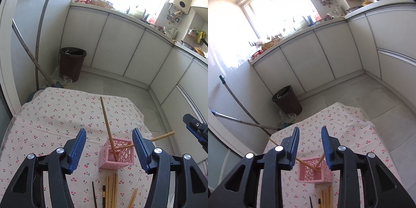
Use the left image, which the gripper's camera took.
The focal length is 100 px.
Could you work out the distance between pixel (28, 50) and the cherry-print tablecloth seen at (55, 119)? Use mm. Just about 338 millimetres.
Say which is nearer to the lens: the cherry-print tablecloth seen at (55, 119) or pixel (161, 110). The cherry-print tablecloth seen at (55, 119) is closer.
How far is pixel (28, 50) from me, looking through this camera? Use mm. 327 millimetres from the camera.
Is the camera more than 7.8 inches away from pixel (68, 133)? yes
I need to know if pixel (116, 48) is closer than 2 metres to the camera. yes
